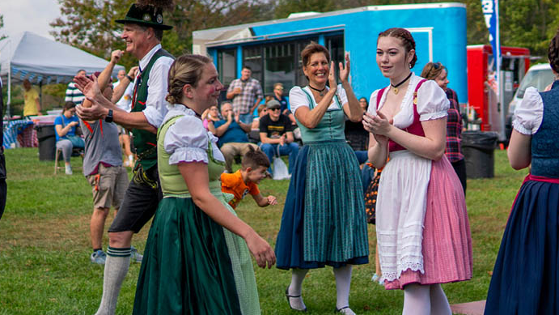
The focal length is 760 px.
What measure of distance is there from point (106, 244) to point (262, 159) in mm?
4622

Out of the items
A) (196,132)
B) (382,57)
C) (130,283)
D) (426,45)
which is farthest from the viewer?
(426,45)

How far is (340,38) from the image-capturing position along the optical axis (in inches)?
691

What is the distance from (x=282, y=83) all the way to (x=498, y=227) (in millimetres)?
9438

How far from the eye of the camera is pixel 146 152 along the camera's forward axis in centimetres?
497

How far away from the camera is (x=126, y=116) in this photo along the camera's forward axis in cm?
430

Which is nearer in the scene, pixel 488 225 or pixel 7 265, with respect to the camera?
pixel 7 265

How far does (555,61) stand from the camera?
12.1 ft

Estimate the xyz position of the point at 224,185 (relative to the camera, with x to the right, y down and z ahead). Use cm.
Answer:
(-38, 19, 521)

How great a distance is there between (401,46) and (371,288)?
309 centimetres

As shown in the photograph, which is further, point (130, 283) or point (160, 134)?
point (130, 283)

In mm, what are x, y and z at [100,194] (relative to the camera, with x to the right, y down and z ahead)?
(-1894, 394, 8023)

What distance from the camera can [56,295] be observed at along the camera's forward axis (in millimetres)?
6408

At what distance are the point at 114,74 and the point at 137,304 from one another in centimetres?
2286

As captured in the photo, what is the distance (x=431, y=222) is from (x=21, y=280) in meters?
4.38

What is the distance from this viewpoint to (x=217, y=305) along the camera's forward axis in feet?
11.1

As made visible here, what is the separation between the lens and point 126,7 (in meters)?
31.7

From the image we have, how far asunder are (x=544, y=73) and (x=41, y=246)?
1691cm

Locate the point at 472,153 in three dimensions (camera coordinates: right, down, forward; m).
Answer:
(3.73, -0.08, 14.86)

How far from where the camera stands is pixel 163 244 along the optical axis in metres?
3.48

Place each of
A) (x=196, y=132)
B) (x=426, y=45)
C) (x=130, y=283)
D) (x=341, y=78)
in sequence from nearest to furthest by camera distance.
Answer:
1. (x=196, y=132)
2. (x=341, y=78)
3. (x=130, y=283)
4. (x=426, y=45)

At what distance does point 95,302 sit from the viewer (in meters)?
6.16

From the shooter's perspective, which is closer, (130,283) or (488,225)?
(130,283)
